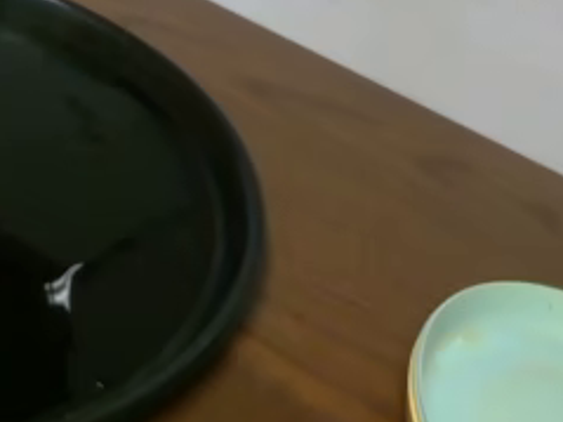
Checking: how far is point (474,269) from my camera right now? about 45.8 cm
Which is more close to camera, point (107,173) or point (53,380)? point (53,380)
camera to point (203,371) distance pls about 32.5 cm
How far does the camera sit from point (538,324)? about 40.9 cm
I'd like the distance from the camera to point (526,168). about 59.6 cm
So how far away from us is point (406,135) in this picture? about 56.3 cm
